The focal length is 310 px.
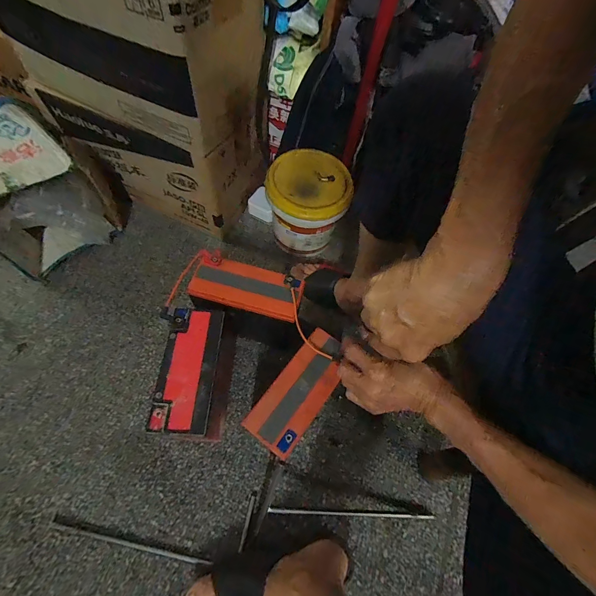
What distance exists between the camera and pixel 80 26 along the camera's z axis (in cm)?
43.7

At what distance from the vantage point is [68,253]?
70.4cm

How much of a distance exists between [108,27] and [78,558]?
30.01 inches

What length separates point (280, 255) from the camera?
0.739 metres

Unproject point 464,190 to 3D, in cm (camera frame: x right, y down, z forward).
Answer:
(11.2, -7.3, 21.0)

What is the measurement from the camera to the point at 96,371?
59.6 centimetres

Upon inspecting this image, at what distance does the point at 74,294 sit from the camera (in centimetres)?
66.5

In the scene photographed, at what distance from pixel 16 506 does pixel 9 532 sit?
0.034 metres

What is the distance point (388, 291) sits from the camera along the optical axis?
0.804 ft

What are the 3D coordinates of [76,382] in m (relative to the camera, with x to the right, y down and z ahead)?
(-0.418, 0.159, 0.585)

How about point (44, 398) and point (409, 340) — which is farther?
point (44, 398)

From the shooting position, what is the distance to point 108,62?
461 mm

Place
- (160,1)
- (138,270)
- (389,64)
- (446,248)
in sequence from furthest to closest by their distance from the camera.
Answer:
(138,270) > (389,64) > (160,1) > (446,248)

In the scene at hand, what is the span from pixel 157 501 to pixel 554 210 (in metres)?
0.983

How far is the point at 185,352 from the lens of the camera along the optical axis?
45.4 centimetres

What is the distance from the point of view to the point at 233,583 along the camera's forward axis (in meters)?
0.446

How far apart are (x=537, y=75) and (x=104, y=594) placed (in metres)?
0.759

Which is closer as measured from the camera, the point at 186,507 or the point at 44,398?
the point at 186,507

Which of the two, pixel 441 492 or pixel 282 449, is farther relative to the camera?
pixel 441 492

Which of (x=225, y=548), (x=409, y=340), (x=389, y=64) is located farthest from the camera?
(x=389, y=64)

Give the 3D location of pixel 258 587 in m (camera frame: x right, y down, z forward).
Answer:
(-0.057, 0.422, 0.454)

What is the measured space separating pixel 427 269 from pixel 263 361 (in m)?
0.466

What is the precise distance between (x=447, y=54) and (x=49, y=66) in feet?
2.230
